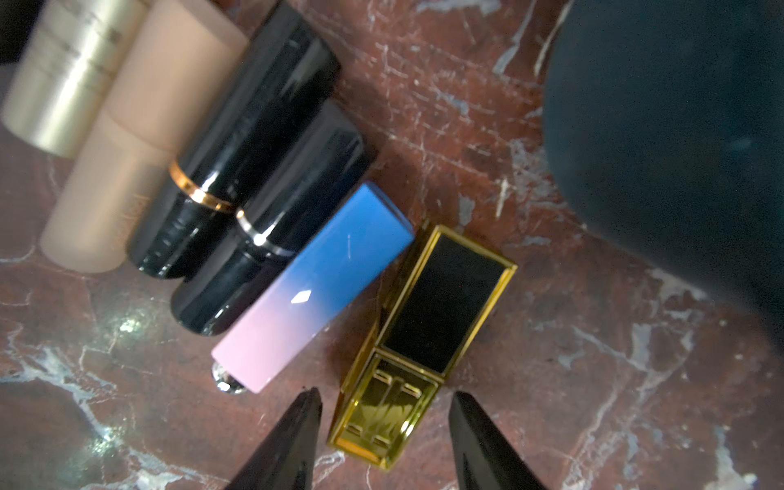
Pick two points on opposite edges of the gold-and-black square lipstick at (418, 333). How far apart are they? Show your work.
Physical span ≈ 7.3 cm
Edge pixels: (347, 452), (473, 241)
Apparent span = √((473 − 347)² + (452 − 241)²) = 246 px
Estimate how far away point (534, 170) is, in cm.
8.4
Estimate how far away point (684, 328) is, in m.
0.093
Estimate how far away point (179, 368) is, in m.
0.111
